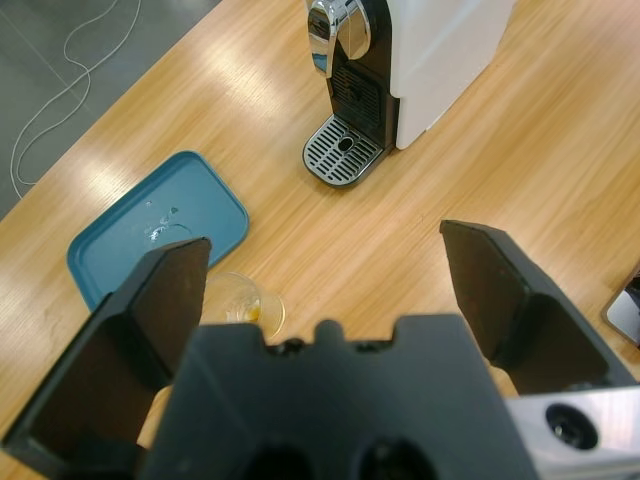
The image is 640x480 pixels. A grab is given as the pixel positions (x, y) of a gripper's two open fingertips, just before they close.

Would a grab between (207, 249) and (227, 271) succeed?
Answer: Yes

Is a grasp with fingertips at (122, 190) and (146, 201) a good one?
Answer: Yes

